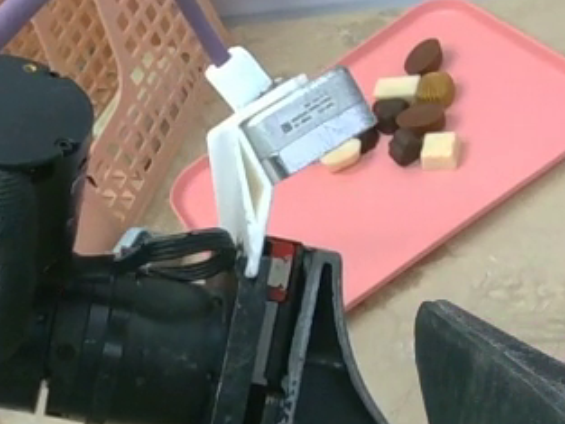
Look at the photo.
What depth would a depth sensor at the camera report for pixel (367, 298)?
55.5cm.

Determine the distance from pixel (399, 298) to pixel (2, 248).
37.2cm.

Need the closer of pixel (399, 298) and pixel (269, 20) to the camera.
Pixel (399, 298).

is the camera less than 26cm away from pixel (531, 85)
No.

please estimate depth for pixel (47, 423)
59.1cm.

